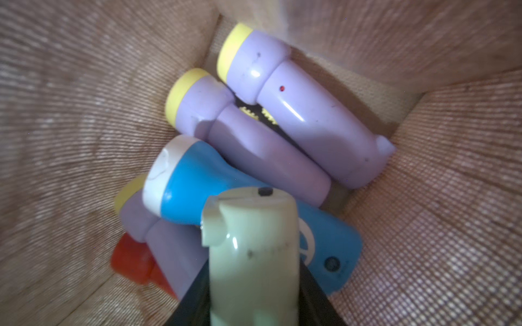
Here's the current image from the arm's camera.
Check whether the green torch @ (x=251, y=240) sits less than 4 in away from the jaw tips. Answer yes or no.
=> Yes
